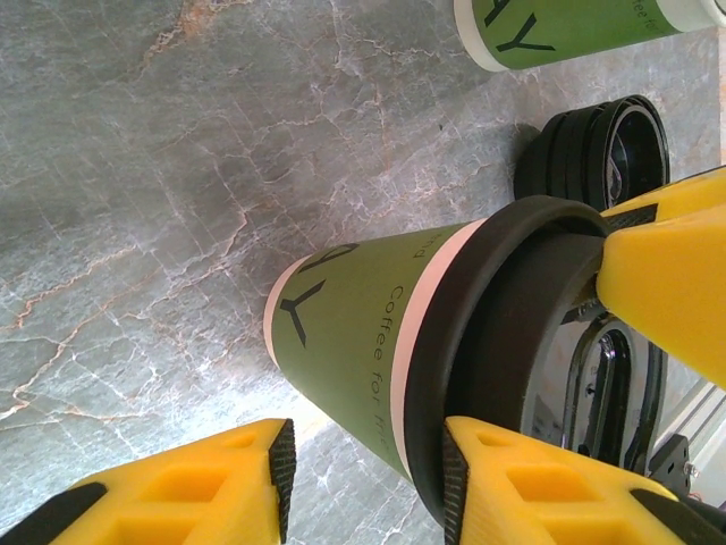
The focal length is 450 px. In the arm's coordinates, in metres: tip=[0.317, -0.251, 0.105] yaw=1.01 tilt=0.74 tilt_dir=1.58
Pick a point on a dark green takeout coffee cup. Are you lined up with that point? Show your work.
Dark green takeout coffee cup: at (340, 341)
Spot straight below the gripper: (210, 350)
Error right in the image ≈ 0.012 m
Error up in the image ≈ 0.015 m
Image right, in the arm's axes = (cos(yaw), sin(yaw)) = (cos(1.01), sin(1.01)) = (0.532, 0.847)
Image up, in the arm's axes = (-sin(yaw), cos(yaw)) = (-0.847, 0.532)
Move = error right × image right + error up × image up = 0.012 × (0.532, 0.847) + 0.015 × (-0.847, 0.532) = (-0.006, 0.018) m
New position = tip + move = (0.317, -0.251) + (-0.006, 0.018) = (0.311, -0.233) m
Length of the move = √((-0.006)² + 0.018²) = 0.019 m
Lined up (within 0.02 m)? 0.019 < 0.02, so yes
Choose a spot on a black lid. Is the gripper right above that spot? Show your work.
Black lid: at (488, 329)
Spot straight below the gripper: (210, 350)
Error right in the image ≈ 0.021 m
Error up in the image ≈ 0.023 m
Image right, in the arm's axes = (cos(yaw), sin(yaw)) = (cos(1.01), sin(1.01)) = (0.532, 0.847)
Image up, in the arm's axes = (-sin(yaw), cos(yaw)) = (-0.847, 0.532)
Move = error right × image right + error up × image up = 0.021 × (0.532, 0.847) + 0.023 × (-0.847, 0.532) = (-0.008, 0.030) m
New position = tip + move = (0.317, -0.251) + (-0.008, 0.030) = (0.309, -0.221) m
Length of the move = √((-0.008)² + 0.030²) = 0.031 m
Lined up (within 0.02 m)? 0.031 ≥ 0.02, so no
